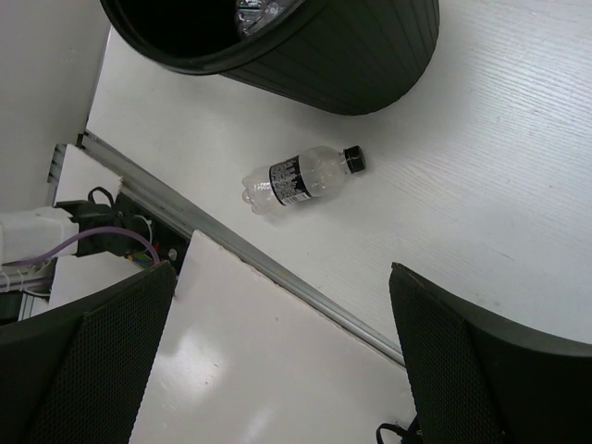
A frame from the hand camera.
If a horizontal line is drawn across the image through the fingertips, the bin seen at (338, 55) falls above it.
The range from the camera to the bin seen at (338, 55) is 0.263 meters.
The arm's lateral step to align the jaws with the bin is 0.036 meters to the right.
